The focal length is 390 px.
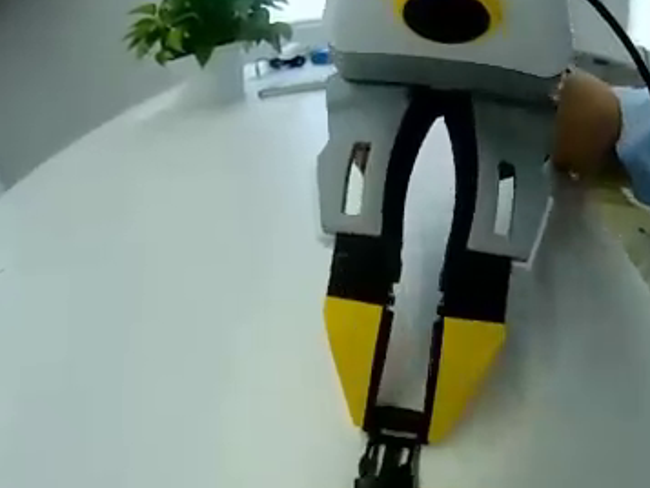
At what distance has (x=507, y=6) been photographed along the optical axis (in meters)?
0.081

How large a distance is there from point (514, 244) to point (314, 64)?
1166 mm

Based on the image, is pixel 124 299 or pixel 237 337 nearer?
pixel 237 337

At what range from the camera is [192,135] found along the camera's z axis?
0.569m

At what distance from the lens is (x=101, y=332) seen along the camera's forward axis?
8.33 inches

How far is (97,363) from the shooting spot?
0.620ft

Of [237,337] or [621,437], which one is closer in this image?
[621,437]

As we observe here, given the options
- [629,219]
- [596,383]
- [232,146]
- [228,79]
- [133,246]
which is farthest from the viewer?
[629,219]

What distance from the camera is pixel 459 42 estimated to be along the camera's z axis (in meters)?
0.091

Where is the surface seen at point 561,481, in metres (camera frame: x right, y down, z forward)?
(0.085, 0.083, 0.100)

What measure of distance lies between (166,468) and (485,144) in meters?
0.172

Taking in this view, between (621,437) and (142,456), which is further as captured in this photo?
(142,456)

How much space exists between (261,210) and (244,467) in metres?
0.207

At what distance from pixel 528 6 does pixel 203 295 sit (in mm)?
213

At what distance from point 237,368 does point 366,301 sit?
84mm

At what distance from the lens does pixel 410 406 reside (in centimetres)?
14.1

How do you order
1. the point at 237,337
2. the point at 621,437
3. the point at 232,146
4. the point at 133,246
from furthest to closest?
the point at 232,146 → the point at 133,246 → the point at 237,337 → the point at 621,437

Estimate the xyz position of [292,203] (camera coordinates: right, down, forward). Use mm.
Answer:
(-26, -33, 305)

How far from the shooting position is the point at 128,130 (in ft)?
2.586

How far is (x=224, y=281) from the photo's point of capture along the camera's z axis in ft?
0.759

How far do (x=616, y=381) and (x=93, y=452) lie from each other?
0.815ft

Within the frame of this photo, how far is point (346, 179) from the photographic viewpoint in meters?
0.128

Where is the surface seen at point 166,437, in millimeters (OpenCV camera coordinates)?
(-73, 80, 144)
